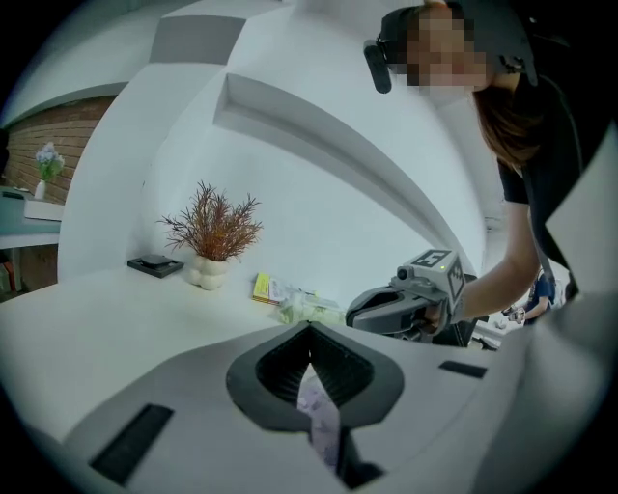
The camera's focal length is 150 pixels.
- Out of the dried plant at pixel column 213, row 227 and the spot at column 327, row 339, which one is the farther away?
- the dried plant at pixel column 213, row 227
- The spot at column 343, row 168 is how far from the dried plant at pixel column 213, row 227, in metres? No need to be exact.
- around 0.64 m
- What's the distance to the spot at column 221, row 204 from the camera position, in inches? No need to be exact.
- around 12 in
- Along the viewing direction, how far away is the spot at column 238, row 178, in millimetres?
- around 501 mm
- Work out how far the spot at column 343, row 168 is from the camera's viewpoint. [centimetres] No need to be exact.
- around 67 cm
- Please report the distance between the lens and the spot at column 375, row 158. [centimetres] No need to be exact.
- around 62 cm
